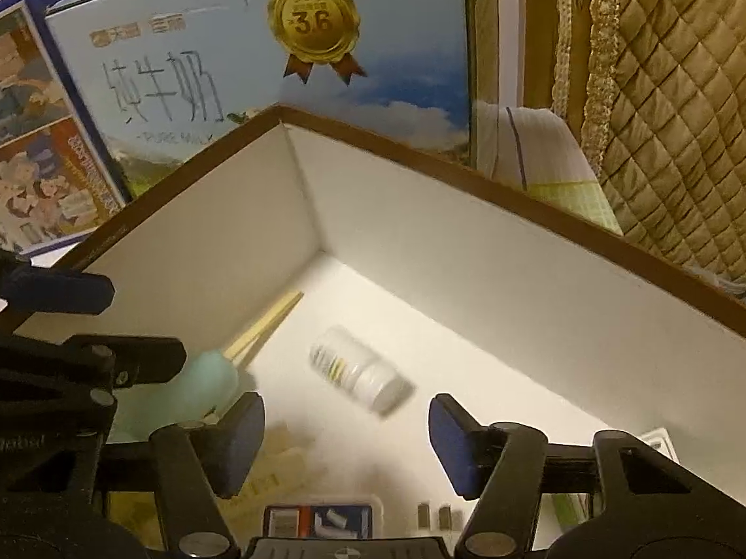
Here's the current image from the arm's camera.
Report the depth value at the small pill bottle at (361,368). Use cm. 25.1 cm.
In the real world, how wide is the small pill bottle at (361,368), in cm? 2.8 cm.
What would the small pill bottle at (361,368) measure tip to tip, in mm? 59 mm.
